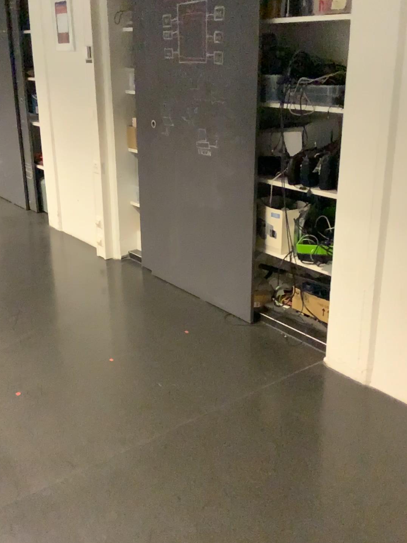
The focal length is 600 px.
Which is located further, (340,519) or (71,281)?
(71,281)

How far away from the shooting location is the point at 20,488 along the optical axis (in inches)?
85.5

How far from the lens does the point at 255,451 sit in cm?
238

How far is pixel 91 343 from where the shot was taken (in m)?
3.24

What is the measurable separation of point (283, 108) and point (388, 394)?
4.76 feet

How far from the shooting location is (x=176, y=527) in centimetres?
200

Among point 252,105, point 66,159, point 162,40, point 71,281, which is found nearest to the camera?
point 252,105

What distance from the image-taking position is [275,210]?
10.9ft

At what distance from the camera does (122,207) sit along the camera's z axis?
439 centimetres

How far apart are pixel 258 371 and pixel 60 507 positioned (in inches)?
47.7

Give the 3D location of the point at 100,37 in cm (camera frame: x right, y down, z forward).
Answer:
(-70, -159, 400)

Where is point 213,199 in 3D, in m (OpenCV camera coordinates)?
(0.06, -0.42, 3.48)

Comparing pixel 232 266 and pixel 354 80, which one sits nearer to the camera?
pixel 354 80

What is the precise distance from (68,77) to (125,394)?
9.10ft

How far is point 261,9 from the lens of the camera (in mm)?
3039

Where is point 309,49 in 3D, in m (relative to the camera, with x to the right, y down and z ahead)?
(0.58, -1.22, 3.28)

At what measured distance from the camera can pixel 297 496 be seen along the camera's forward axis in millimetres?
2143

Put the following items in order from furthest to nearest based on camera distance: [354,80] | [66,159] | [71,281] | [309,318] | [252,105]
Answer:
[66,159] → [71,281] → [309,318] → [252,105] → [354,80]

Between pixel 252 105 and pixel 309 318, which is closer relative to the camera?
pixel 252 105

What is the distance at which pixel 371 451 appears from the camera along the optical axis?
2375 millimetres

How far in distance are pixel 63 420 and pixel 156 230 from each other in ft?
5.84

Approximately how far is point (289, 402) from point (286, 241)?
3.00 ft

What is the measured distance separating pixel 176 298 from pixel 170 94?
126 centimetres
